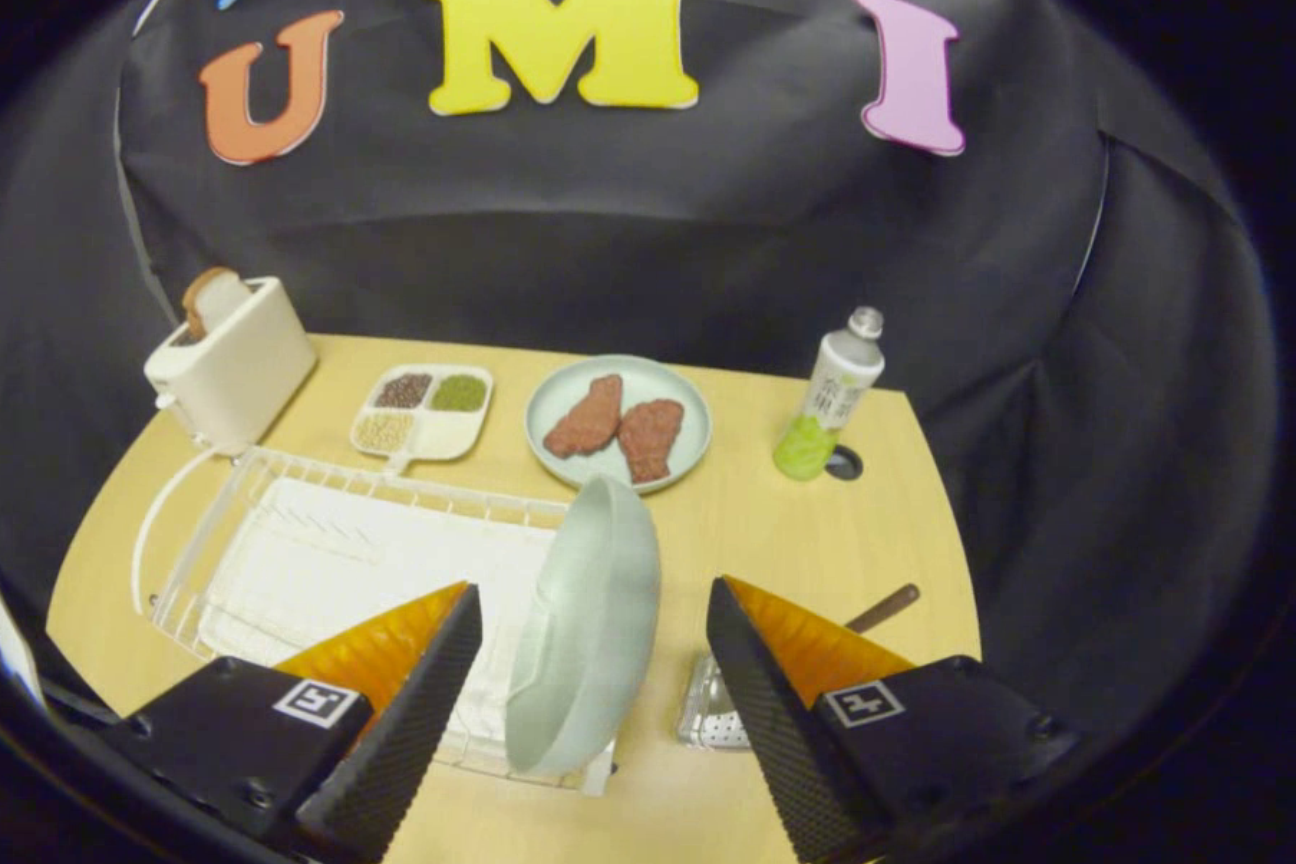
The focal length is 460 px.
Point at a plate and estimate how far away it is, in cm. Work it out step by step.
Pixel: (653, 381)
Edge pixels: (525, 414), (711, 431)
Size in the image = √((711 - 525)² + (431 - 414)²) = 187 px
Real size ≈ 20.5 cm
Depth = focal length · real size / size in the image = 460 · 20.5 / 187 = 50.4 cm
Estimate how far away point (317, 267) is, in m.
0.64
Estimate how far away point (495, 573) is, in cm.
35.8
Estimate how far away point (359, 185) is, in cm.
52.9
